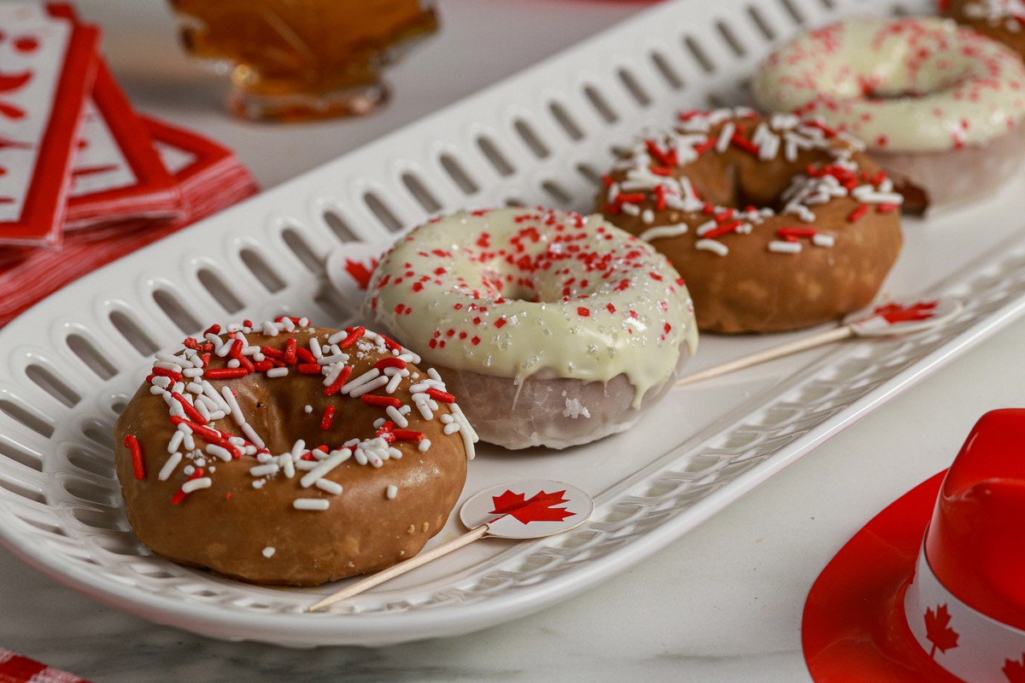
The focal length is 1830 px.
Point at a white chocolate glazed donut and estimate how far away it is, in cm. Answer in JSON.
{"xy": [538, 319], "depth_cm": 46.6}
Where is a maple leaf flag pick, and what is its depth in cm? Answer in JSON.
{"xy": [496, 522], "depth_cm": 43.9}
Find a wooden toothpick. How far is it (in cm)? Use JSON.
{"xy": [401, 568], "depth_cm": 42.1}
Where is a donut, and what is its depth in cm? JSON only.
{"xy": [289, 452], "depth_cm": 43.7}
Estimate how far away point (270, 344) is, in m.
0.459
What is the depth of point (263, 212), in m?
0.537
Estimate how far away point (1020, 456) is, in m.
0.388
